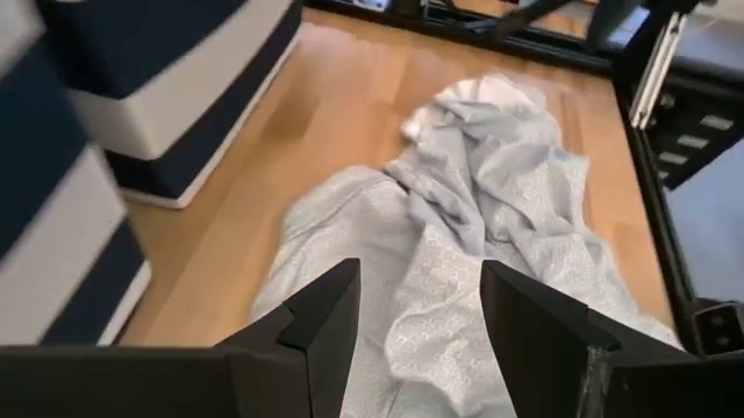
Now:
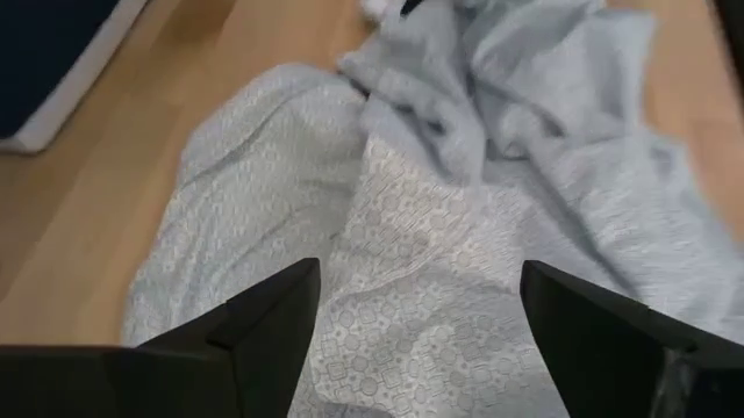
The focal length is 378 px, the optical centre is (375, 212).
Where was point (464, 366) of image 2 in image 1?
[475, 364]
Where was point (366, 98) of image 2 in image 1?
[408, 193]
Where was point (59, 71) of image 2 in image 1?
[206, 157]
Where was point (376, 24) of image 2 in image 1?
[411, 143]
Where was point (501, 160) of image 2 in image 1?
[494, 242]
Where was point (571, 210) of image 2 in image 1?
[538, 276]
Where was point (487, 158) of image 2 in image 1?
[486, 240]
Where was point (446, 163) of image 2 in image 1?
[466, 242]
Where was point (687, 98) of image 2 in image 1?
[615, 209]
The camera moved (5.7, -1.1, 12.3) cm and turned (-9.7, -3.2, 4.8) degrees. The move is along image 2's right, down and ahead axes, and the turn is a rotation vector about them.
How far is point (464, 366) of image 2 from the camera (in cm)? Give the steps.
Match in image 1: (475, 364)
Lens distortion: small
With the camera's turn undone = (475, 364) rotated by (9.7, 3.2, -4.8) degrees = (502, 286)
Shift in y = 286 − 366 = -80 px
Pixels from centre = 286 − 212 = 74 px
Depth = (focal length × move down − pixels from centre × move ahead) ÷ shift = (378 × (-1.1) − 74 × 12.3) ÷ (-80) = (-415.8 − 910.2) ÷ (-80) = -1326 ÷ (-80) = 16.6 cm
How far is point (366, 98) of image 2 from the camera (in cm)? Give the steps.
Match in image 1: (408, 193)
Lens distortion: small
With the camera's turn undone = (408, 193) rotated by (9.7, 3.2, -4.8) degrees = (426, 124)
Shift in x = 426 − 366 = 60 px
Pixels from centre = 426 − 375 = 51 px
Depth = (focal length × move right − pixels from centre × move ahead) ÷ shift = (378 × 5.7 − 51 × 12.3) ÷ 60 = (2154.6 − 627.3) ÷ 60 = 1527.3 ÷ 60 = 25.5 cm
